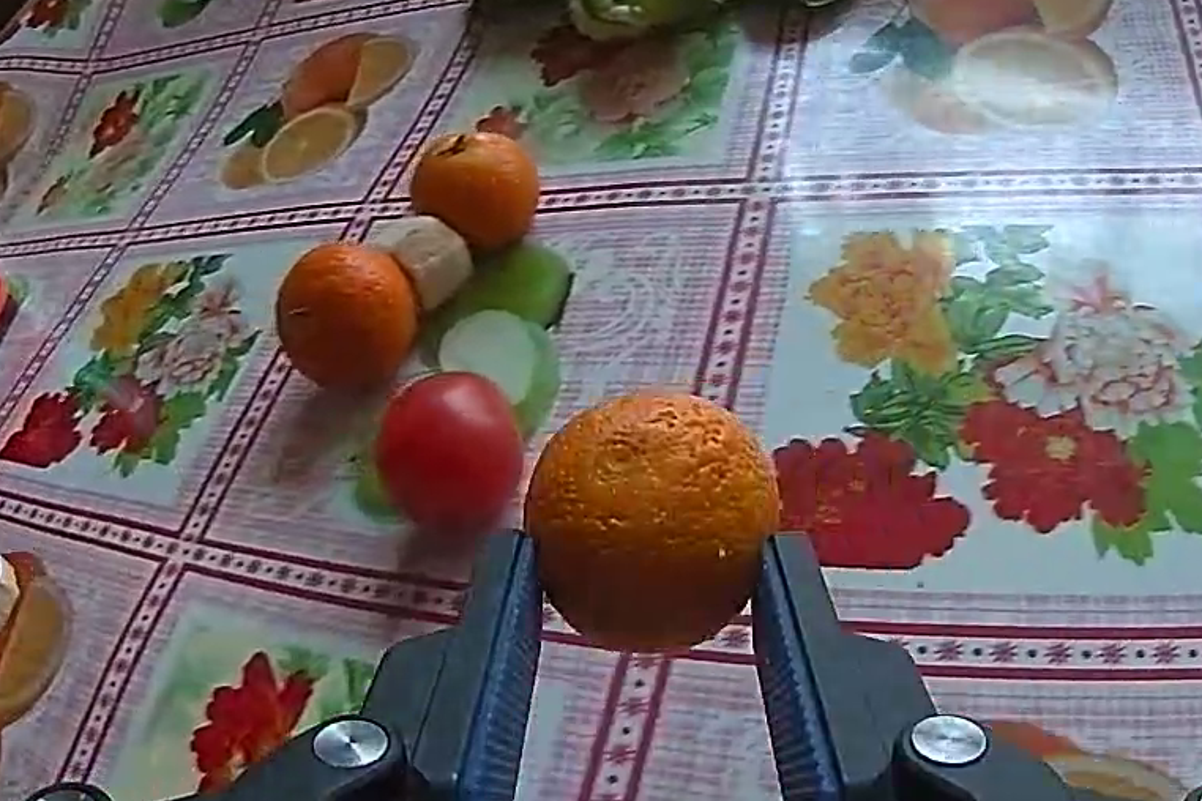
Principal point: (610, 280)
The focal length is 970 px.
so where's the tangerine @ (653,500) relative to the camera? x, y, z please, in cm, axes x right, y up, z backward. (0.2, -2.4, -11.9)
